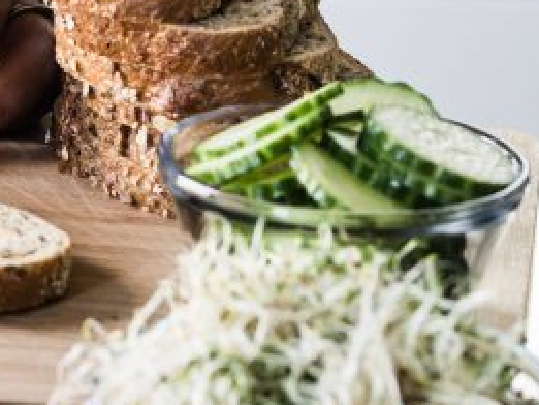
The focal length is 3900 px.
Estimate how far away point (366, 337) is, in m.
1.140
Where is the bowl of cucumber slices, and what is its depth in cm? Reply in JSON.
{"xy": [350, 170], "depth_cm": 124.7}
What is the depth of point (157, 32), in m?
1.446
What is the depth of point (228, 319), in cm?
116.1
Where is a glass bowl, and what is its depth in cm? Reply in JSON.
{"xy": [397, 228], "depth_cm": 122.0}
